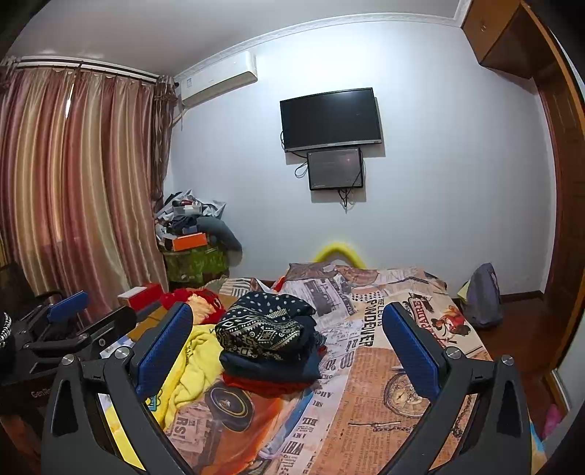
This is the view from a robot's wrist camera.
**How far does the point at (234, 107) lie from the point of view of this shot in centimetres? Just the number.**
173

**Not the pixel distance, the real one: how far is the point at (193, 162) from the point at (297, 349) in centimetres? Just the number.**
209

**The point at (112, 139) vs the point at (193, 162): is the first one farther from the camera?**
Nope

